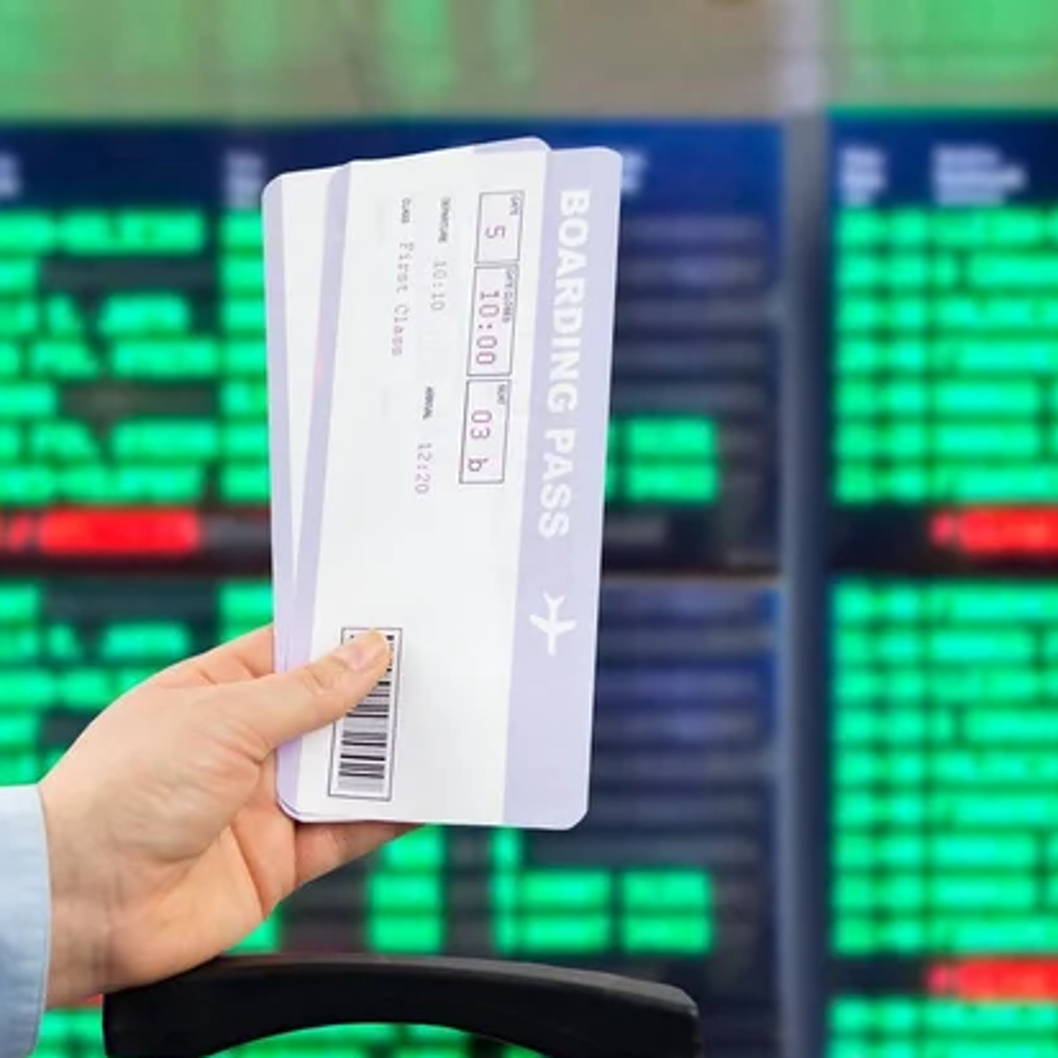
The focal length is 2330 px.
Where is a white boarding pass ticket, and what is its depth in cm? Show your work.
Location: (457, 485)
Opposite edges: (436, 818), (472, 157)
Apparent size = sqrt((472 - 436)**2 + (818 - 157)**2) = 662 px
True size ~ 19.8 cm
Distance = focal length * true size / apparent size = 2330 * 19.8 / 662 = 69.7 cm
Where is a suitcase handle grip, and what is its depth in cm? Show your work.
Location: (413, 997)
Opposite edges: (106, 997), (695, 1023)
Apparent size = sqrt((695 - 106)**2 + (1023 - 997)**2) = 590 px
True size ~ 17.2 cm
Distance = focal length * true size / apparent size = 2330 * 17.2 / 590 = 67.9 cm
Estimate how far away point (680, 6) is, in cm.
89.5
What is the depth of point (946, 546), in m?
0.961
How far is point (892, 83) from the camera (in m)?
0.939
